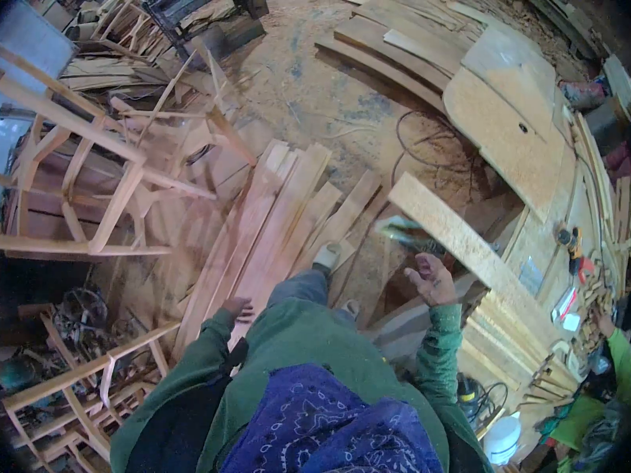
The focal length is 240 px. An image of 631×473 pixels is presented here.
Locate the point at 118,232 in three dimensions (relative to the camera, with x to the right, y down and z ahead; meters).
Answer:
(-1.483, -0.012, 1.382)

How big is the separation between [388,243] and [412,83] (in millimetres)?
1036

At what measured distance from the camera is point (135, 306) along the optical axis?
127.9cm

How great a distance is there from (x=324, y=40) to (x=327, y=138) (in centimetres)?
83.2

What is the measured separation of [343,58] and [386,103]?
463mm

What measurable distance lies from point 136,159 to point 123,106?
63.6cm

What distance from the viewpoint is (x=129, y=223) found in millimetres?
1386

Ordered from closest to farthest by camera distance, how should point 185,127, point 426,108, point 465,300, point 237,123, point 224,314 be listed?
point 224,314
point 465,300
point 185,127
point 426,108
point 237,123

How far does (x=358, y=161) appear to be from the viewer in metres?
1.329

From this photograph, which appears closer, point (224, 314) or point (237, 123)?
point (224, 314)

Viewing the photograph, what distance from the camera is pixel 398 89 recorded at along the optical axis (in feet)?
4.206

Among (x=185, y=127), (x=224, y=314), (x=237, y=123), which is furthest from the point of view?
(x=237, y=123)

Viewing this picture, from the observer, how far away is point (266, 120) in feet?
4.568

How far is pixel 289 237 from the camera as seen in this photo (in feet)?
4.159

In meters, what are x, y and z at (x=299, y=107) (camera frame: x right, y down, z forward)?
(-0.097, -0.809, 1.370)

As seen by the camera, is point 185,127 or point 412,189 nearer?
point 412,189

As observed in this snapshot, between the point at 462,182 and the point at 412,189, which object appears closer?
the point at 412,189

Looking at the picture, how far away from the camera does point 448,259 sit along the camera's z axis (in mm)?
834

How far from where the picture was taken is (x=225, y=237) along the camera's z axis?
1.322 meters

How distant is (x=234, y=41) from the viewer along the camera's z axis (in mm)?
1401

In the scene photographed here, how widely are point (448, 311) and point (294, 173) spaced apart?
1.083 meters

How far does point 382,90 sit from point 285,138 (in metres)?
0.716

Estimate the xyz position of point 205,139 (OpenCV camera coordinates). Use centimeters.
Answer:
(-57.0, -49.8, 108.8)
